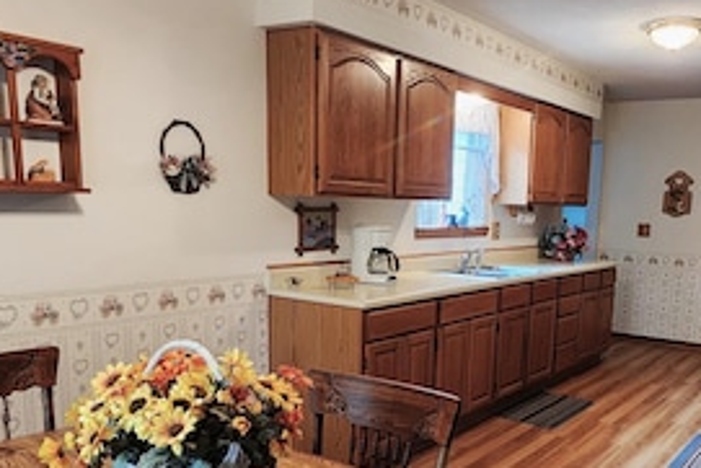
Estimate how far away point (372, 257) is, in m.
3.78
